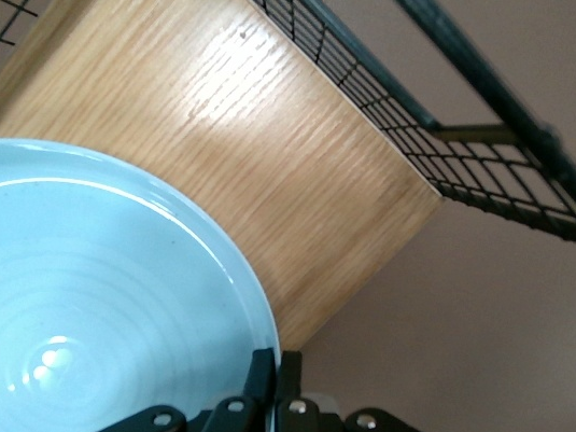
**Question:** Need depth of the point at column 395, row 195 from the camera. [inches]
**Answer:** 6.4

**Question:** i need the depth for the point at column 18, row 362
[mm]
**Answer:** 162

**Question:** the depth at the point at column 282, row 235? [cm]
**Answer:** 16.5

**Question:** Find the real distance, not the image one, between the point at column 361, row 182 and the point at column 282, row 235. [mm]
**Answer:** 37

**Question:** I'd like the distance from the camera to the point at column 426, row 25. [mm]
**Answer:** 66

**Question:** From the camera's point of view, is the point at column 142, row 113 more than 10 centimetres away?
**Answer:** Yes.

